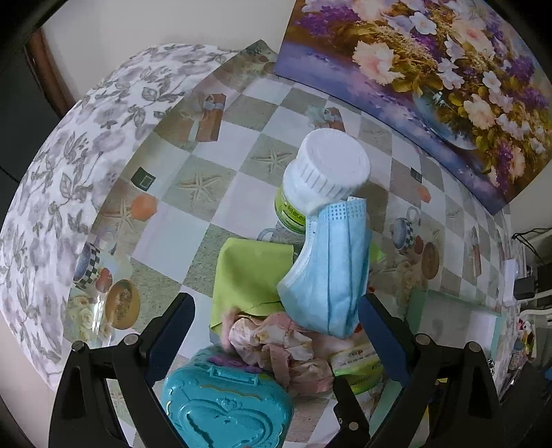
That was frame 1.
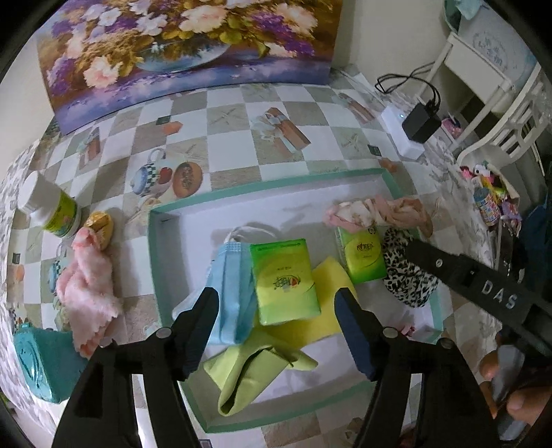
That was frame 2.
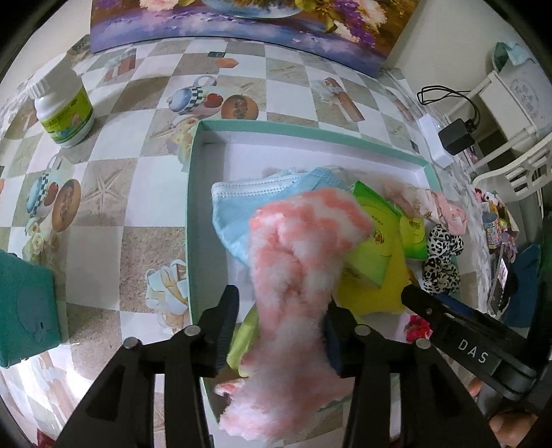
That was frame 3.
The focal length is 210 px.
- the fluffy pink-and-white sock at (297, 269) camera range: 8.6 centimeters.
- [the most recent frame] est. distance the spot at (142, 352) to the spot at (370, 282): 13.0 centimeters.
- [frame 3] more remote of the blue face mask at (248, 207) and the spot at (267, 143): The spot at (267, 143).
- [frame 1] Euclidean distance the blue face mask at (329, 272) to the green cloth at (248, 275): 8.2 centimeters.
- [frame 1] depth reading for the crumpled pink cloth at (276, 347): 13.7 centimeters.
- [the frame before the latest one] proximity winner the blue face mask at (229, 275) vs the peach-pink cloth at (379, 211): The blue face mask.
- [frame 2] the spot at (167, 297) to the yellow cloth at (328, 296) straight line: 15.3 centimeters.
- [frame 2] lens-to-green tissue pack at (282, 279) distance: 15.7 centimeters.
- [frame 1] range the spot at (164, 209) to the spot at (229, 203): 7.0 centimeters.
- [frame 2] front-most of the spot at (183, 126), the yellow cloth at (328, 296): The yellow cloth at (328, 296).
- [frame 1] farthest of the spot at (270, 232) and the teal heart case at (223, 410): The spot at (270, 232).
